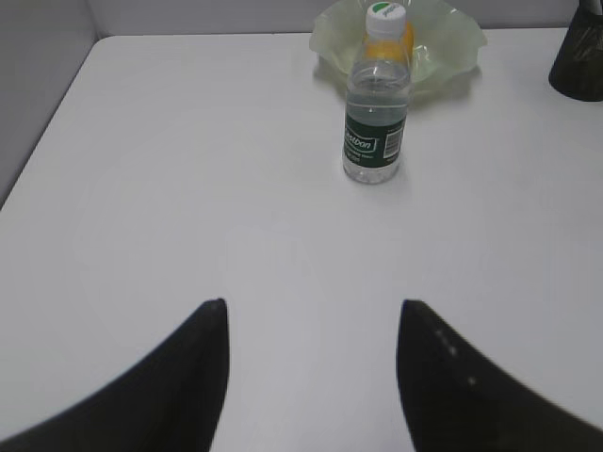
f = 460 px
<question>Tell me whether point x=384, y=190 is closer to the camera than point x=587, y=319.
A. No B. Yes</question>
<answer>A.</answer>
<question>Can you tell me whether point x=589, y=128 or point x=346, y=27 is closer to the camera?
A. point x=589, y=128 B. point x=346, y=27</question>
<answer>A.</answer>
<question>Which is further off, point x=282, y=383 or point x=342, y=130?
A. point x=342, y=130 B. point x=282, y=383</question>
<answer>A.</answer>
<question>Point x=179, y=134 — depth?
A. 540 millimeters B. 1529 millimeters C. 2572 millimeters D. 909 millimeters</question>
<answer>A.</answer>
